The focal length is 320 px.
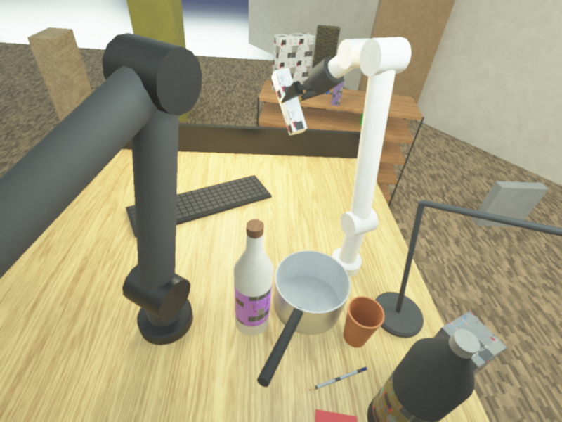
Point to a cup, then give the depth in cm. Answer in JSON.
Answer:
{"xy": [365, 317], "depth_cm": 70.4}

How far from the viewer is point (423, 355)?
43.2 cm

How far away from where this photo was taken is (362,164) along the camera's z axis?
0.666 meters

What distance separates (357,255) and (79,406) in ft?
2.225

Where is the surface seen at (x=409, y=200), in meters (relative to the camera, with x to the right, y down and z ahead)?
(0.918, -0.073, 2.278)

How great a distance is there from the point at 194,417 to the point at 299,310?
269mm

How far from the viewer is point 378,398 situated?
0.548 m

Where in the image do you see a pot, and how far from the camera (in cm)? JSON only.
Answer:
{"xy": [308, 292], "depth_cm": 79.3}

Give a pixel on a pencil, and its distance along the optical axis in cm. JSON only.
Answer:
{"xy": [338, 378], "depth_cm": 64.0}

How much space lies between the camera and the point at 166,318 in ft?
2.010

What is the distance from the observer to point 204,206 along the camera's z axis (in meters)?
0.984

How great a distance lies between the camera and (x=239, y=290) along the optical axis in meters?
0.603

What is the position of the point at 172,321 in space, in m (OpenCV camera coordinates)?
(-0.227, 0.230, 0.666)

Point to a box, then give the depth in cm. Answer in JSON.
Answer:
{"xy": [289, 105], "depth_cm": 92.2}

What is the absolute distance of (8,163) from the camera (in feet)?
7.354

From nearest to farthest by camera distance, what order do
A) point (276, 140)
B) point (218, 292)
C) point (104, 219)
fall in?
point (218, 292) → point (104, 219) → point (276, 140)

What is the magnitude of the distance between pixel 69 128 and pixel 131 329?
0.490 meters

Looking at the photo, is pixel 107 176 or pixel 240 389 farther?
pixel 107 176

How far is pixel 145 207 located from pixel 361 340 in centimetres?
49.8

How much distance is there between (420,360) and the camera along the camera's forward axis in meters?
0.432

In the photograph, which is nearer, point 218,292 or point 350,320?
point 350,320
